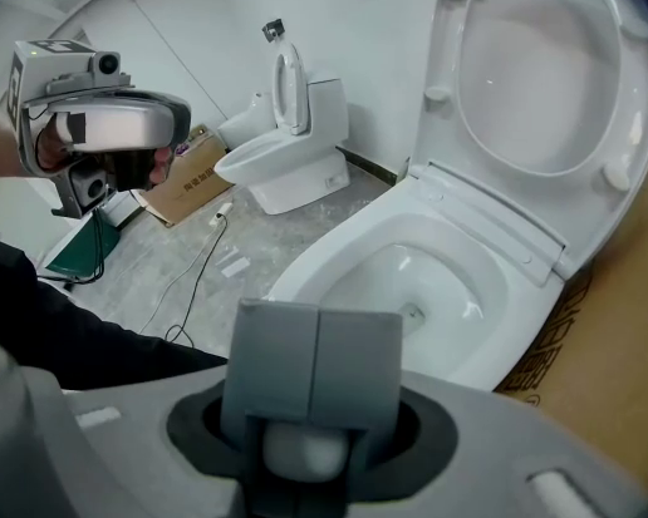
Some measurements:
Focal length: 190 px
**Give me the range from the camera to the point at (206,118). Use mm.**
~1835 mm.

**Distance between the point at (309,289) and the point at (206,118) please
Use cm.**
~278 cm.

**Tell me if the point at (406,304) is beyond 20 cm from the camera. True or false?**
True.

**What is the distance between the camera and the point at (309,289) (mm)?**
~321 mm.

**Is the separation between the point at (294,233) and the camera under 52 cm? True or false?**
False.

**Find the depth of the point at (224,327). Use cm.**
~75 cm.

